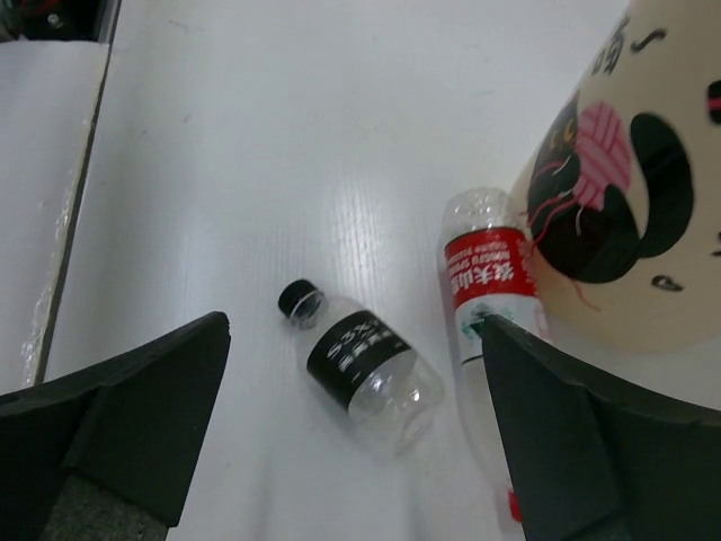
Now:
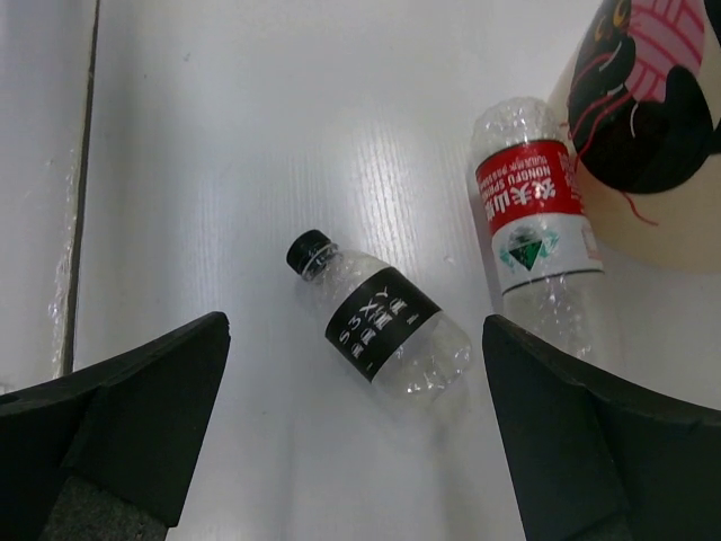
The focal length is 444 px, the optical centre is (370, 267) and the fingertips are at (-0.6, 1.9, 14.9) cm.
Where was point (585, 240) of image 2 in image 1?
[537, 320]
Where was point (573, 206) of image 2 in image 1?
[528, 289]
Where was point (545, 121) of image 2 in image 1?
[507, 210]
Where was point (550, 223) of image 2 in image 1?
[507, 303]
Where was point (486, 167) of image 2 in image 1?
[453, 246]
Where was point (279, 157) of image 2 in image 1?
[265, 218]
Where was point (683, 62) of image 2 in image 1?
[615, 182]
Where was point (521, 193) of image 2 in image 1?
[483, 273]
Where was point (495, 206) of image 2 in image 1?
[459, 282]
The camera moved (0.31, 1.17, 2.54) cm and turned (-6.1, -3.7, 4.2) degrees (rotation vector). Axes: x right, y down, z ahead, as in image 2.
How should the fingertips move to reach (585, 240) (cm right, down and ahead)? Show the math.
Match in image 1: (537, 320)
Lens distortion: small
Corrected for the turn = (537, 320) rotated by (6.1, 3.7, -4.2) degrees = (571, 260)
Parallax in y = 260 - 240 = 20 px
Pixels from centre = 260 - 267 = -7 px
Depth = (focal length * move down - pixels from centre * move ahead) / parallax = (444 * 1.17 - (-7) * 2.54) / 20 = (519.48 - (-17.78)) / 20 = 537.26 / 20 = 26.9 cm
Right of the camera = (x - centre x) * depth / focal length = (585 - 370) * 26.9 / 444 = 13.0 cm
Down from the camera = (y - centre y) * depth / focal length = (240 - 267) * 26.9 / 444 = -1.6 cm
Offset = (right, down, depth) - fingertips = (13.0, -1.6, 26.9) - (-0.6, 1.9, 14.9) = (13.6, -3.5, 12.0) cm
Between the fingers? no
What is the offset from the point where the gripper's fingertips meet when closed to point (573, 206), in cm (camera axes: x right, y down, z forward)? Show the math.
Match in image 1: (528, 289)
Lens distortion: small
Corrected for the turn = (528, 289) rotated by (6.1, 3.7, -4.2) degrees = (561, 229)
Parallax in y = 229 - 206 = 23 px
Pixels from centre = 229 - 267 = -38 px
Depth = (focal length * move down - pixels from centre * move ahead) / parallax = (444 * 1.17 - (-38) * 2.54) / 23 = (519.48 - (-96.52)) / 23 = 616 / 23 = 26.8 cm
Right of the camera = (x - centre x) * depth / focal length = (573 - 370) * 26.8 / 444 = 12.3 cm
Down from the camera = (y - centre y) * depth / focal length = (206 - 267) * 26.8 / 444 = -3.7 cm
Offset = (right, down, depth) - fingertips = (12.3, -3.7, 26.8) - (-0.6, 1.9, 14.9) = (12.9, -5.6, 11.9) cm
Between the fingers? no
